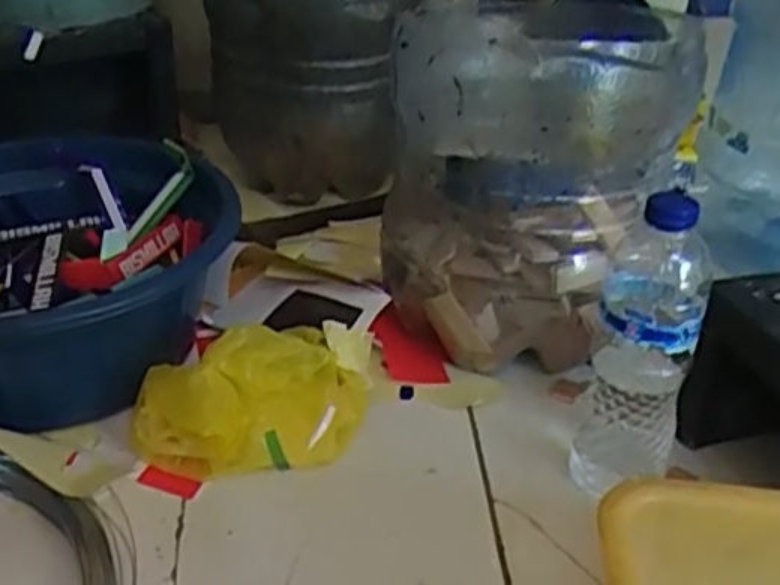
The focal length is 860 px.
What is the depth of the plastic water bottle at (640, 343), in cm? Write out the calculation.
Edge pixels: (674, 188), (607, 492)
True size ≈ 21.0 cm
Size in the image = √((674 - 607)² + (492 - 188)²) = 311 px
Depth = focal length × true size / size in the image = 860 × 21.0 / 311 = 58.1 cm
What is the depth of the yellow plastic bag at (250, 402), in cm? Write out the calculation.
Edge pixels: (131, 415), (368, 384)
True size ≈ 18.1 cm
Size in the image = √((368 - 131)² + (415 - 384)²) = 239 px
Depth = focal length × true size / size in the image = 860 × 18.1 / 239 = 65.1 cm
